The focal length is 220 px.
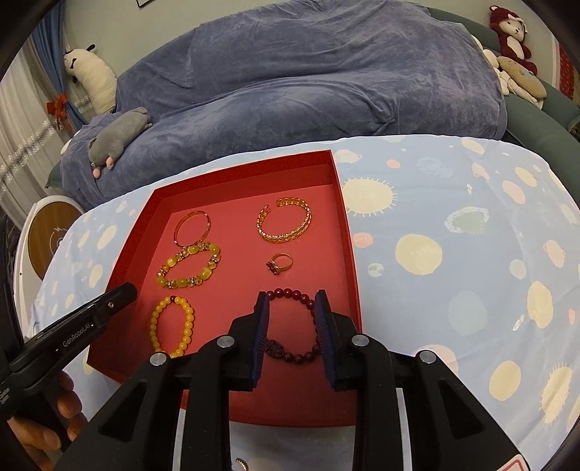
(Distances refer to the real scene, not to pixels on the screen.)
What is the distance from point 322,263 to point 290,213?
2.88 inches

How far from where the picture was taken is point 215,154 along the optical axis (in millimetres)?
732

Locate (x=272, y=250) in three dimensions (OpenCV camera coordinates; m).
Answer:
(-0.018, 0.006, 0.220)

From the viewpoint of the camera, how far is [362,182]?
0.832ft

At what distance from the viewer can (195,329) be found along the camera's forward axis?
18.3 cm

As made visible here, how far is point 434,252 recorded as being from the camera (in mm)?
178

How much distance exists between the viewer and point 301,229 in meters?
0.22

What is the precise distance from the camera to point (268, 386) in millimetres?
143

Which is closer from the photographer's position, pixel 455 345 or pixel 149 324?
pixel 455 345

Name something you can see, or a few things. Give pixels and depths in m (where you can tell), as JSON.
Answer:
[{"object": "red tray", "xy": [329, 253], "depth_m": 0.203}, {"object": "thin rose bangle", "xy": [192, 228]}, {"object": "ring", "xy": [279, 263]}, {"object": "gold chain cuff", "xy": [286, 221]}, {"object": "large amber bead bracelet", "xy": [189, 265]}, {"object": "yellow bead bracelet", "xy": [189, 322]}]

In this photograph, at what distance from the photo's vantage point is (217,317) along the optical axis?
0.615 feet

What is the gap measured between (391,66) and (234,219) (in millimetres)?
1017

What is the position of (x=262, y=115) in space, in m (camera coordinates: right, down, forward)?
(-0.097, -0.432, 0.663)

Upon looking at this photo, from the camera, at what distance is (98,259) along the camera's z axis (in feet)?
0.94

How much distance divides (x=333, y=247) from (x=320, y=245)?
0.48 inches

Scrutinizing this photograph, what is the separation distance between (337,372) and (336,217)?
17.5cm

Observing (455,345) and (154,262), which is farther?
(154,262)
